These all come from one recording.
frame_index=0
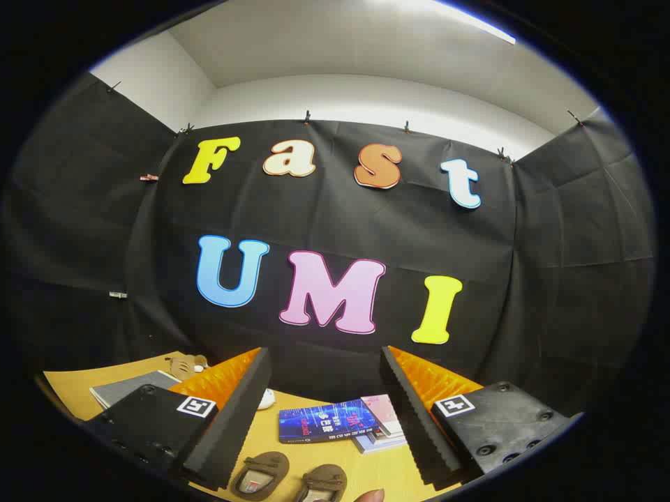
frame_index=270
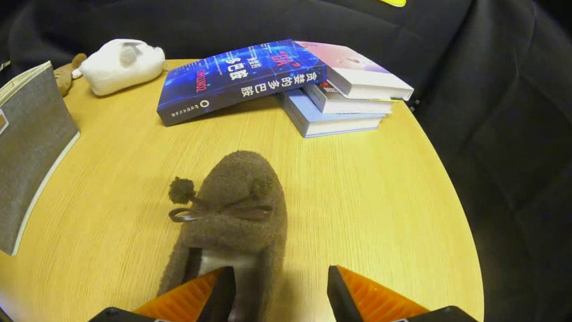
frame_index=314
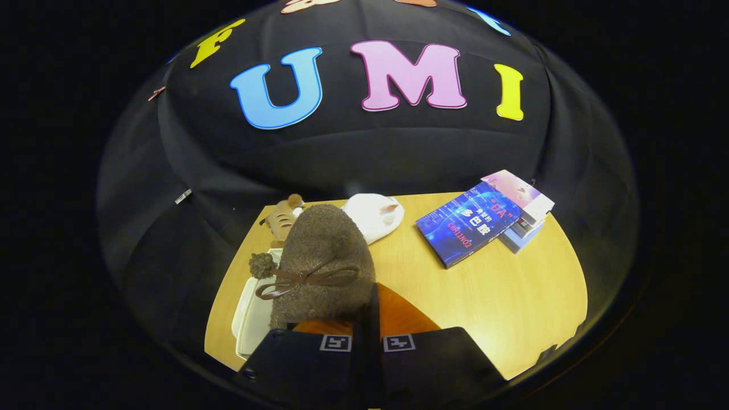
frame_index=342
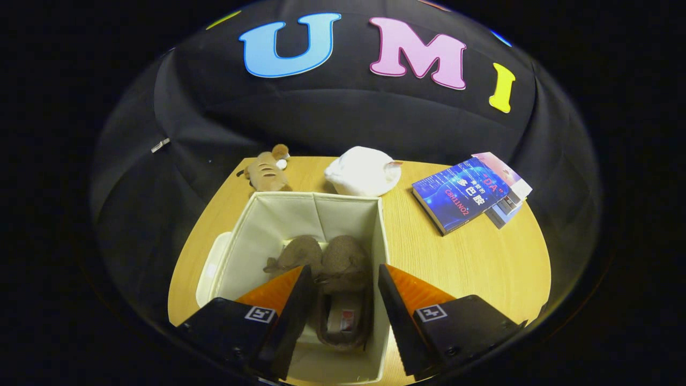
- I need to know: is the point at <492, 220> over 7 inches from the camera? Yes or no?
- yes
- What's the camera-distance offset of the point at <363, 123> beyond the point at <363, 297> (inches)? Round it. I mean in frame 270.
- It's 12 inches farther away.
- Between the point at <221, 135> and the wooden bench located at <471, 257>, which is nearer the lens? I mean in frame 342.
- The wooden bench located at <471, 257>, I think.
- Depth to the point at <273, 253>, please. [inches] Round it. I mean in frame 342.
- 11 inches or so.
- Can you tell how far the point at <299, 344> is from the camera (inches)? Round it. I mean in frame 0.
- The point at <299, 344> sits about 31 inches away.
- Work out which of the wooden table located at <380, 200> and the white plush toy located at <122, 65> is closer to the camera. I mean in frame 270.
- The wooden table is closer.
